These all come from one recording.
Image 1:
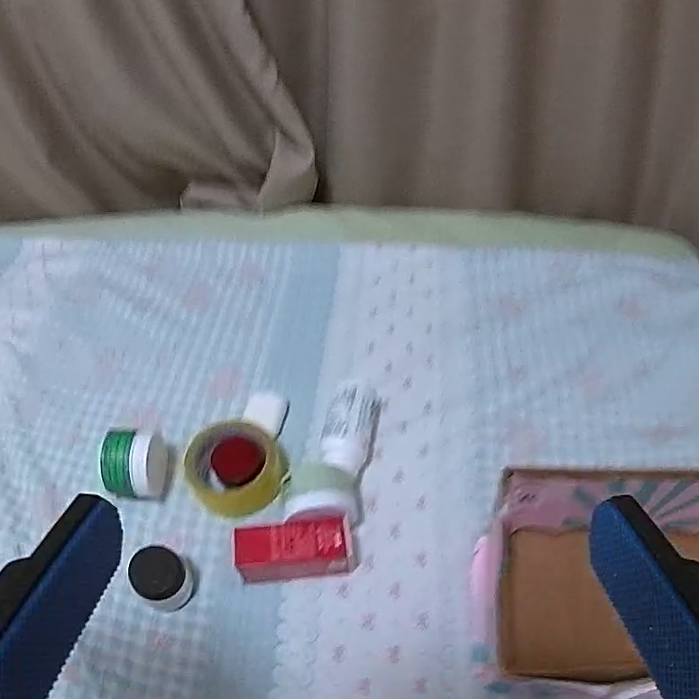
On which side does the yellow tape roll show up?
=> left
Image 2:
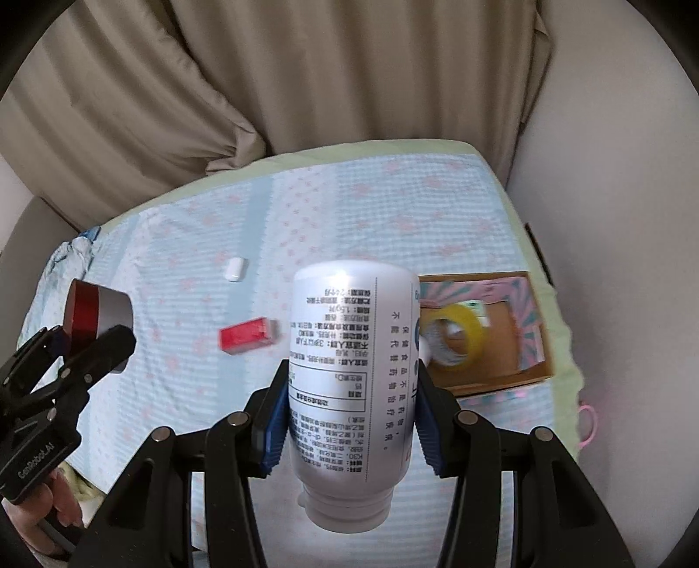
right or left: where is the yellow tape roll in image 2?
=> right
